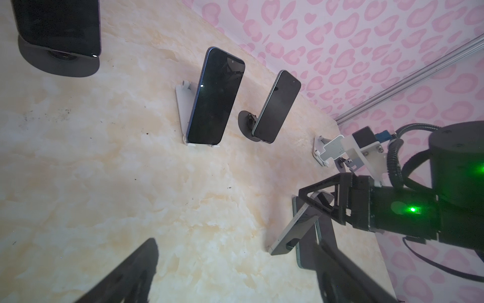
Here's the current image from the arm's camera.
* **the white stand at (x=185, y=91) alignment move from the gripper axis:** 10 cm to the left and 4 cm up
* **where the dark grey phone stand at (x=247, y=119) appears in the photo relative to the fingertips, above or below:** above
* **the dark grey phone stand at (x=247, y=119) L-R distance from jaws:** 4 cm to the right
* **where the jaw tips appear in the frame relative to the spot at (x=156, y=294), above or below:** above
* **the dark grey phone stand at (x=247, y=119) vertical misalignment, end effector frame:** 4 cm down
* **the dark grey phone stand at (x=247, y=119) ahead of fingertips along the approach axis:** 37 cm
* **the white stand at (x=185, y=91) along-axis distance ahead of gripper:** 30 cm
